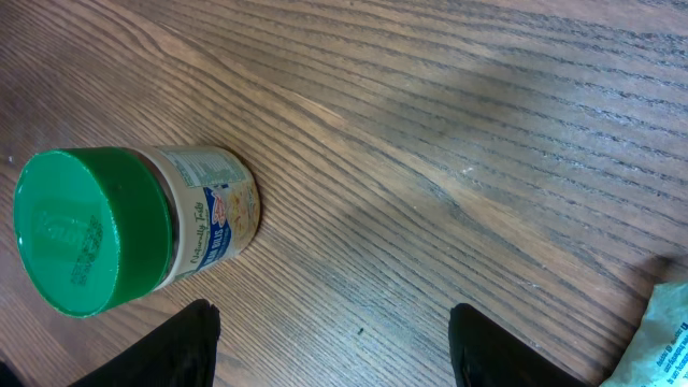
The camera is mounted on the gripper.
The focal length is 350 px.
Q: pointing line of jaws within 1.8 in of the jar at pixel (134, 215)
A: nope
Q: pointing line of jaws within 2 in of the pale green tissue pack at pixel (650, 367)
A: nope
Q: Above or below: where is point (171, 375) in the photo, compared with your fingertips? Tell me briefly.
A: In the photo, point (171, 375) is below the fingertips.
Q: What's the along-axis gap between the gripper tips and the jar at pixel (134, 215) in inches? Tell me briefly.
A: Approx. 1.5 in.
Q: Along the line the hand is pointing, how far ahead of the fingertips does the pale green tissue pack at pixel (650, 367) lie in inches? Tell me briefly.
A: Still 0.3 in.
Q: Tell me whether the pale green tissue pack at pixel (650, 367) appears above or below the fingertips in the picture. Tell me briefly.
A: The pale green tissue pack at pixel (650, 367) appears below the fingertips in the picture.
